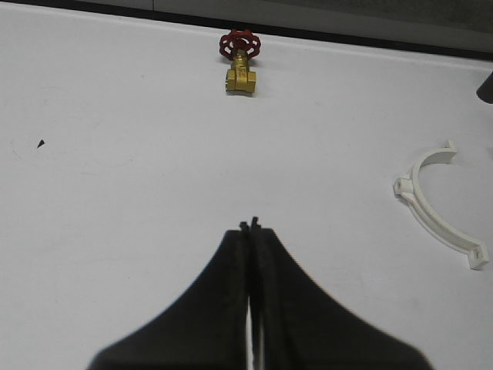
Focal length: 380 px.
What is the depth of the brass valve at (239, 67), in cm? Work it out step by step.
Actual span ≈ 7.2 cm
Endpoints: (239, 31), (239, 89)
Apparent span = 89 - 31 = 58 px
Distance from the camera = focal length × actual span / apparent span = 380 × 7.2 / 58 = 47.2 cm
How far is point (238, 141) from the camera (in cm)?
41.5
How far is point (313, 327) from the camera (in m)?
0.068
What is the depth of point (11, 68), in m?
0.426
